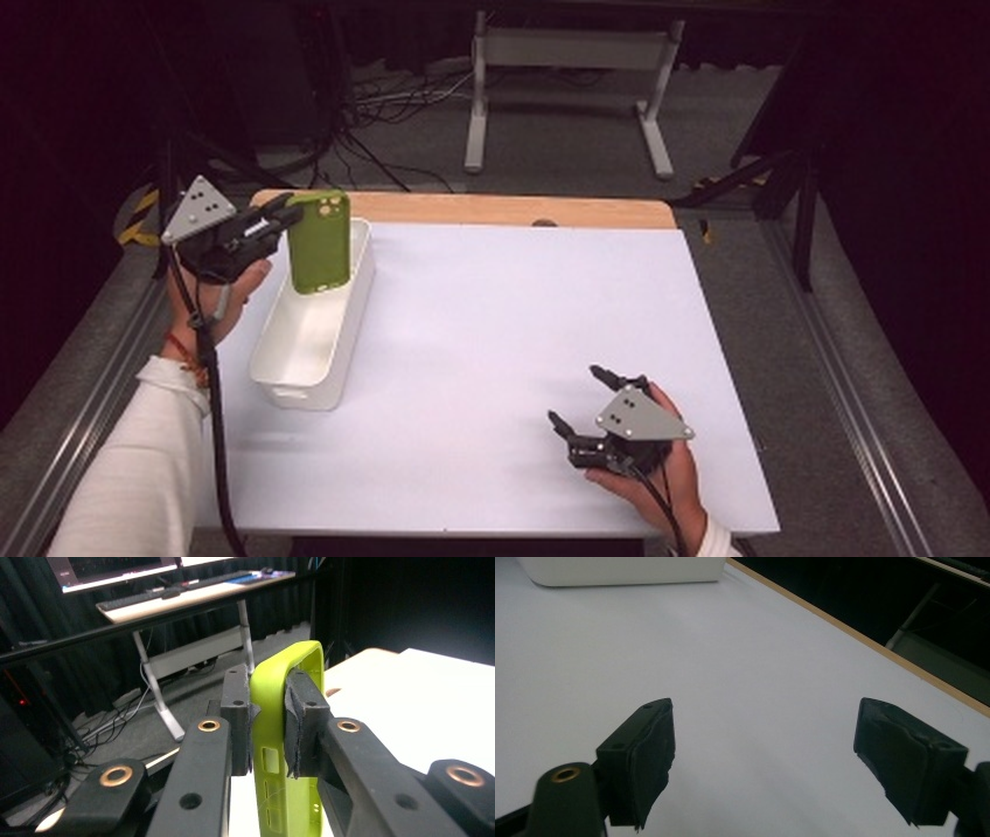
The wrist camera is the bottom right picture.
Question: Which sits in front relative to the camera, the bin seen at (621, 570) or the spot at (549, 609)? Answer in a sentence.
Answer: Comparing the bin seen at (621, 570) with the spot at (549, 609), the nearer to the camera is the spot at (549, 609).

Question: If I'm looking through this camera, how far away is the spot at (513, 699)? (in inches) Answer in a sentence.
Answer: The spot at (513, 699) sits 6.7 inches from the camera.

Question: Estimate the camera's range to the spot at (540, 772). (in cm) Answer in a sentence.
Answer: The spot at (540, 772) is at a depth of 14.2 centimeters.

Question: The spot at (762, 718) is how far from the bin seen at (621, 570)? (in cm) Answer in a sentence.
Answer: distance from the bin seen at (621, 570) to the spot at (762, 718) is roughly 25.9 centimeters

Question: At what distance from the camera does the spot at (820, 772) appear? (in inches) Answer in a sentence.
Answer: The distance from the camera to the spot at (820, 772) is 7.7 inches.

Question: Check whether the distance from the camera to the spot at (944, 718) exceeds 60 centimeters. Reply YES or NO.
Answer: NO.

